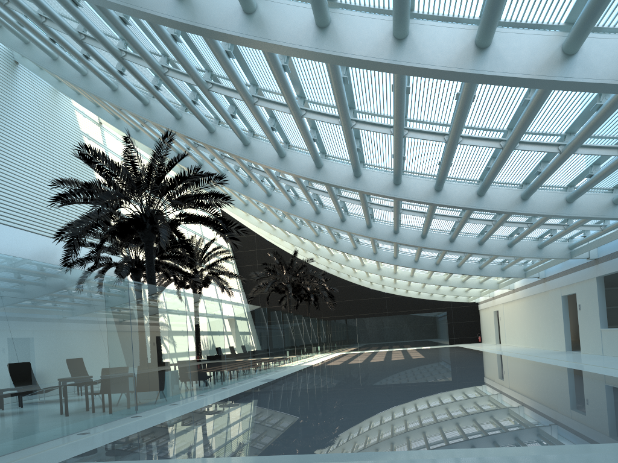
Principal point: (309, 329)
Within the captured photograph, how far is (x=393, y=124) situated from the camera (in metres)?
8.89

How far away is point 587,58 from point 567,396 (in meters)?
5.23

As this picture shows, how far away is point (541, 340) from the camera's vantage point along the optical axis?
24.8 m

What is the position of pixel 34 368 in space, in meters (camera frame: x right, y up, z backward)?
(-3.90, -0.55, -7.48)

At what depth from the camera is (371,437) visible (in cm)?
645

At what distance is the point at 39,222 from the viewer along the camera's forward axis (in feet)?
62.8

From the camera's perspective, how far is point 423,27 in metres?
6.19

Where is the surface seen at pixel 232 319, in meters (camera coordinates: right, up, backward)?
(-2.45, 0.30, -16.88)

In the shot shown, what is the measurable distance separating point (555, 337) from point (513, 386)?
43.5ft

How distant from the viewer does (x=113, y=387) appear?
952cm

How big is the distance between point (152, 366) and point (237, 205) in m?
15.9

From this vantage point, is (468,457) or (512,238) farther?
(512,238)

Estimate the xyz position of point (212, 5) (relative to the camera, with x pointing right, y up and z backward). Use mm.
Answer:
(-1217, 4070, -6612)

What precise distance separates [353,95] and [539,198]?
17.5 ft

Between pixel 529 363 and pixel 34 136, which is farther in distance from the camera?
pixel 34 136

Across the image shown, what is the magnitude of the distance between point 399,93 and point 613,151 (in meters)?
4.03

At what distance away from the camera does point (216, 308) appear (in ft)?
50.7

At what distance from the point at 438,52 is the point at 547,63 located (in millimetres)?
1228

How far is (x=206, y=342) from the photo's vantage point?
14398 millimetres

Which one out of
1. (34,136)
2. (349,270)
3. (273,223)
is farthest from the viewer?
(349,270)

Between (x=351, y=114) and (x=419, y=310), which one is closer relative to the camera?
(x=351, y=114)

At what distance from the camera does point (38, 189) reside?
19.7 m

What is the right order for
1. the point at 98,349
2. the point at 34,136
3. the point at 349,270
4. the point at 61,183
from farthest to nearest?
the point at 349,270 → the point at 34,136 → the point at 61,183 → the point at 98,349
